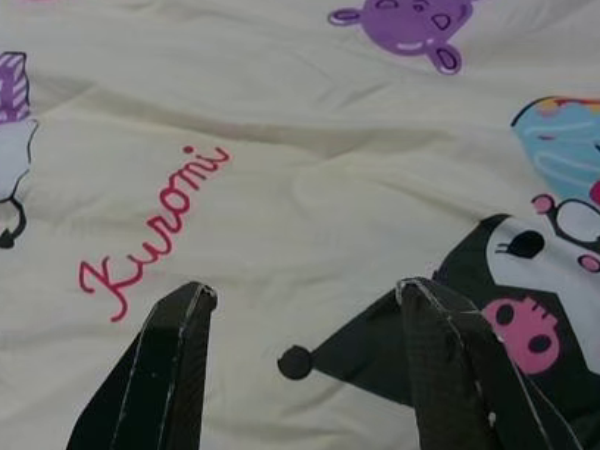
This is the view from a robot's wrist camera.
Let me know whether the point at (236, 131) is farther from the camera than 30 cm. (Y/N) Y
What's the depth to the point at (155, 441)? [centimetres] The camera is 6.9 cm from the point at (155, 441).
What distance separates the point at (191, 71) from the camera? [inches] It's roughly 16.5 in from the lens.
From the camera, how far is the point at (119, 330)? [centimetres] Depth: 35.0 cm.
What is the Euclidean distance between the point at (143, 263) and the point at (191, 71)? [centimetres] 14.3 cm or so.
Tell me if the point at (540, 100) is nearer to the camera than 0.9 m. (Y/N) Y
